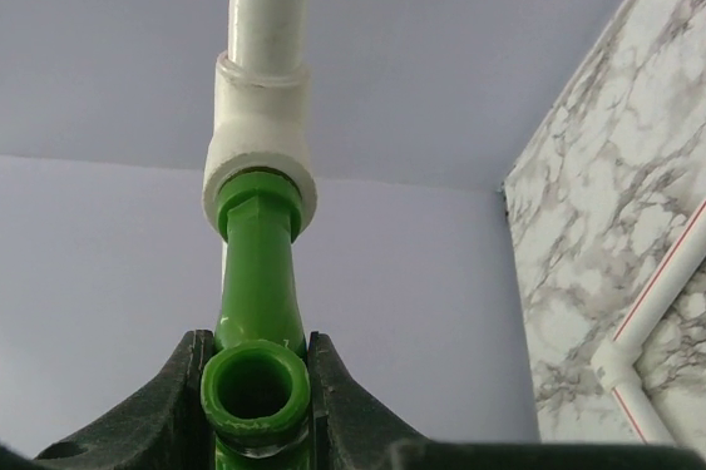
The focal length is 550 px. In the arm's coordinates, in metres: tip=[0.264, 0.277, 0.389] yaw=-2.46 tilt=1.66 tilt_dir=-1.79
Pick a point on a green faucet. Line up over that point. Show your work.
Green faucet: pixel (257, 286)
Going straight down, the gripper lands: right of the picture
Offset right in the picture ≈ 0.017 m, after correcting for the viewing angle (in raw pixels, the point is left of the landing spot)
Offset up in the picture ≈ -0.016 m
Picture right, in the arm's axes = (cos(yaw), sin(yaw)) = (cos(-2.46), sin(-2.46)) = (-0.777, -0.630)
Picture up, in the arm's axes = (-sin(yaw), cos(yaw)) = (0.630, -0.777)
Move = offset right · picture right + offset up · picture up = 0.017 · (-0.777, -0.630) + (-0.016) · (0.630, -0.777) = (-0.023, 0.002) m
Target = tip + move = (0.264, 0.277) + (-0.023, 0.002) = (0.241, 0.279) m
Length of the move = √((-0.023)² + 0.002²) = 0.023 m
Lined up to begin with (within 0.02 m)? 0.023 ≥ 0.02, so no
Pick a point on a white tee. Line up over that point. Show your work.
White tee: pixel (258, 137)
Going straight down, the gripper lands: right of the picture
Offset right in the picture ≈ 0.064 m, after correcting for the viewing angle (in raw pixels, the point is left of the landing spot)
Offset up in the picture ≈ 0.020 m
Picture right, in the arm's axes = (cos(yaw), sin(yaw)) = (cos(-2.46), sin(-2.46)) = (-0.777, -0.630)
Picture up, in the arm's axes = (-sin(yaw), cos(yaw)) = (0.630, -0.777)
Move = offset right · picture right + offset up · picture up = 0.064 · (-0.777, -0.630) + 0.020 · (0.630, -0.777) = (-0.037, -0.056) m
Target = tip + move = (0.264, 0.277) + (-0.037, -0.056) = (0.227, 0.221) m
Length of the move = √((-0.037)² + (-0.056)²) = 0.067 m
Lined up to begin with (within 0.02 m)? 0.067 ≥ 0.02, so no
